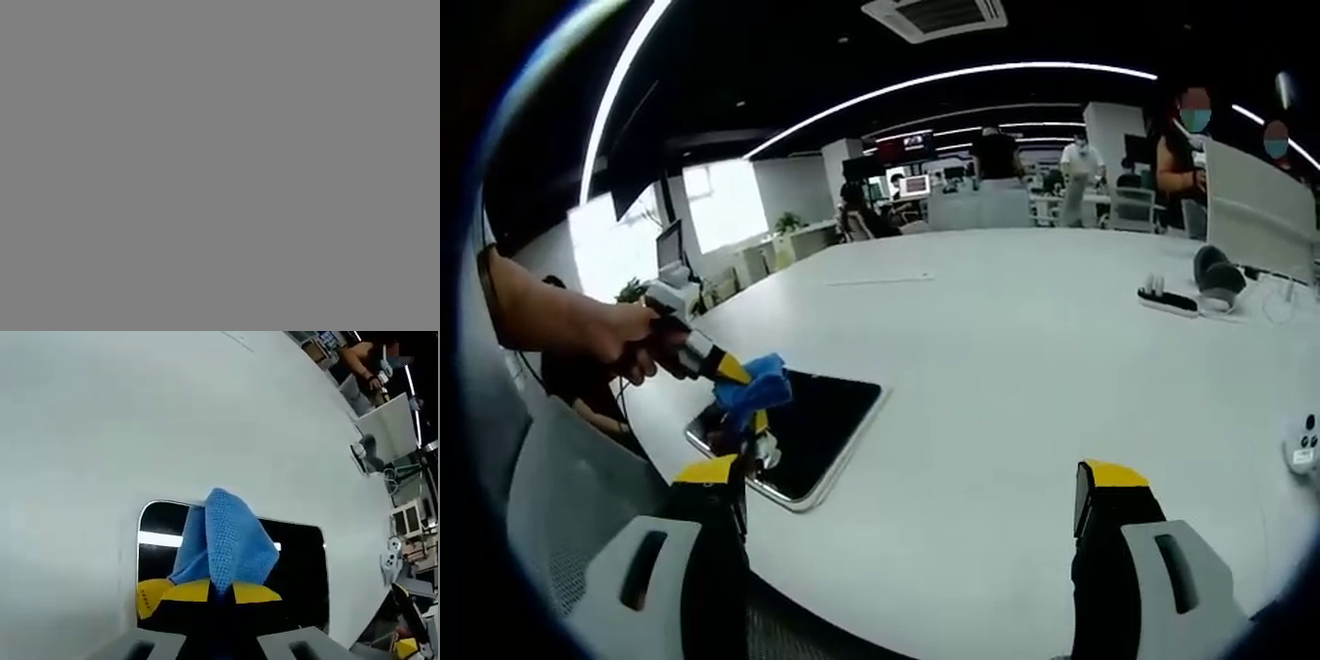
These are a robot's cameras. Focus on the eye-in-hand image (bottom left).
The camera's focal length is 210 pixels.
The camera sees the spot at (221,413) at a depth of 211mm.
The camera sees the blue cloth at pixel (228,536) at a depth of 133mm.
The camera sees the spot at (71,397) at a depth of 116mm.
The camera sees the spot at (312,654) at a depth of 48mm.
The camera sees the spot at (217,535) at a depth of 131mm.
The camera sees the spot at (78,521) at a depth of 101mm.
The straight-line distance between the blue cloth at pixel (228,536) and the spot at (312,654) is 92mm.
